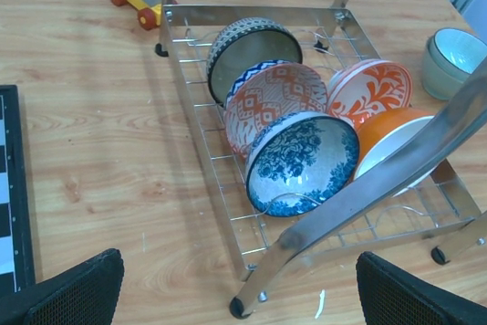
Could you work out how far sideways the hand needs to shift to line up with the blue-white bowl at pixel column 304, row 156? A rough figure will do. right by 7 cm
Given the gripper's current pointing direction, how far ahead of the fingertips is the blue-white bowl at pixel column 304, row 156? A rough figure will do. 24 cm
